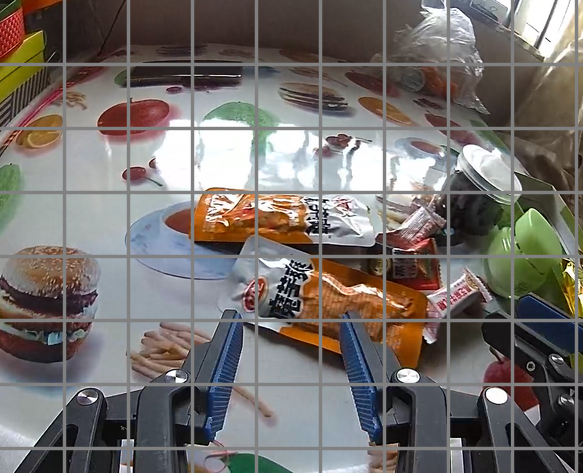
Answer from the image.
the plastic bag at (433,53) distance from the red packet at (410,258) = 45.5 centimeters
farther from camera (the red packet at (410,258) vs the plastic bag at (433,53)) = the plastic bag
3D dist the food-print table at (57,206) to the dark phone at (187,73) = 26.1 centimeters
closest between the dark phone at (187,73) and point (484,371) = point (484,371)
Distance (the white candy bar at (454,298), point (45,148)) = 38.6 centimeters
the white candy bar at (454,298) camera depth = 17.9 centimeters
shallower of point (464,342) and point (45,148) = point (464,342)
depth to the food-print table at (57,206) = 18.9 centimeters
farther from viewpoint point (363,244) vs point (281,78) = point (281,78)
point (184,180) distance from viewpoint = 23.0 centimeters
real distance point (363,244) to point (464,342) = 10.3 centimeters
